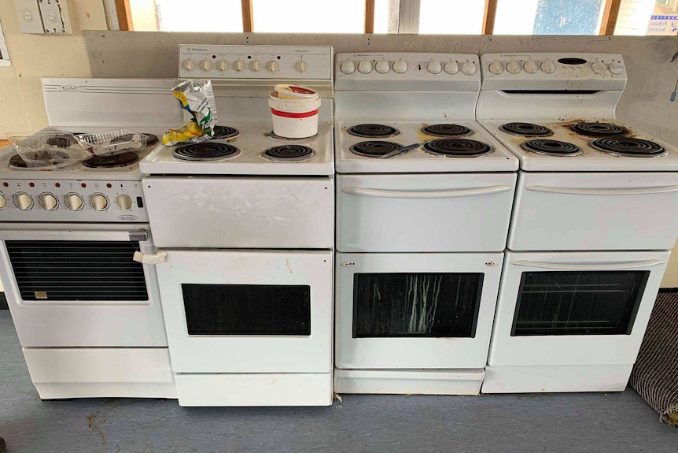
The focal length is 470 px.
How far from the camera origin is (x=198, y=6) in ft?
14.1

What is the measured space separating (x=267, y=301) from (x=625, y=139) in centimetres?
132

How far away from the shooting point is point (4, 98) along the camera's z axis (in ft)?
6.09

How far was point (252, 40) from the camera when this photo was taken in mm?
1833

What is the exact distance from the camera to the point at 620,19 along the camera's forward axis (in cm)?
202

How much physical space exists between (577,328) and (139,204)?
1.50 metres

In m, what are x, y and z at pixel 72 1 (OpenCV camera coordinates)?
(-1.00, -0.84, 1.75)

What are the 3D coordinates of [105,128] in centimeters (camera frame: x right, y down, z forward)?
(-92, -39, 184)

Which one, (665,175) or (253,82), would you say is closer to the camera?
(665,175)

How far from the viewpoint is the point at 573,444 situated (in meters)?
1.54

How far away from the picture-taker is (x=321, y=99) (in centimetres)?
174

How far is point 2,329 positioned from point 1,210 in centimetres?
103

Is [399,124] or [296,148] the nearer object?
[296,148]

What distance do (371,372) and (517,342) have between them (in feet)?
1.72

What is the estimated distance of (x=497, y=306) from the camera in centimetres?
158

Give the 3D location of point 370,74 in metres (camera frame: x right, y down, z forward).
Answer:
(0.12, -0.58, 1.78)

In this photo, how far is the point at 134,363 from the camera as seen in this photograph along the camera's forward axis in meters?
1.59

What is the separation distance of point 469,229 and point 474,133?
428 millimetres

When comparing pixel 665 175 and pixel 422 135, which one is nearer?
pixel 665 175

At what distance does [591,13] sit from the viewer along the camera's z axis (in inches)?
97.3

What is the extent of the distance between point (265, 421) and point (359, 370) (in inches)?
14.7
